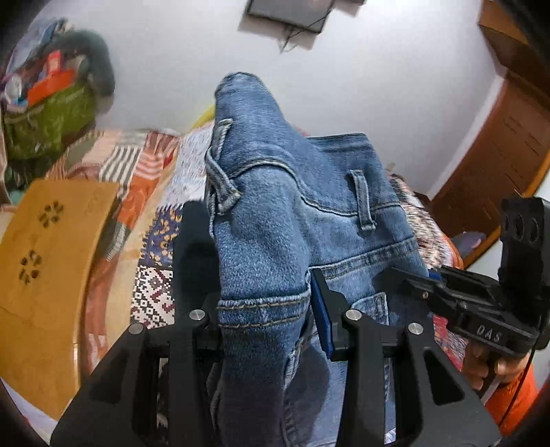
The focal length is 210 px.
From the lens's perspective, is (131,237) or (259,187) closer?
(259,187)

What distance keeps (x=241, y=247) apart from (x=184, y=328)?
0.040 m

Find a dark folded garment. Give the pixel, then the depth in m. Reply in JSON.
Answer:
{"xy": [193, 254], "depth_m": 0.268}

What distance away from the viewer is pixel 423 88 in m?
1.038

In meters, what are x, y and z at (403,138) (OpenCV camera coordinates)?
(1.047, -0.682, 1.396)

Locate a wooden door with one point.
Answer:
[498,155]

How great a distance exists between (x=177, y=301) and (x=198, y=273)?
5.1 cm

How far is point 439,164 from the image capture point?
64.91 inches

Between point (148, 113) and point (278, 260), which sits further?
point (148, 113)

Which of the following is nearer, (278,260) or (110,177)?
(278,260)

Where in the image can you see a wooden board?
(44,268)

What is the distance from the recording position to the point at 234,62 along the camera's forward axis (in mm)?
886

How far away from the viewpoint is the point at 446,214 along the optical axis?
1748 mm

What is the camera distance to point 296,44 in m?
0.843

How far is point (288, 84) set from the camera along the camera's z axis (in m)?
1.037

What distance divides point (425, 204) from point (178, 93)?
253.4 centimetres

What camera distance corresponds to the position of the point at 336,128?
1298 mm

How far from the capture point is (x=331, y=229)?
130 millimetres

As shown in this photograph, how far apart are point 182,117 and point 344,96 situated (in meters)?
1.020

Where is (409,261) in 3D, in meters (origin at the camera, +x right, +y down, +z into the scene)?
(0.097, 0.029, 0.129)
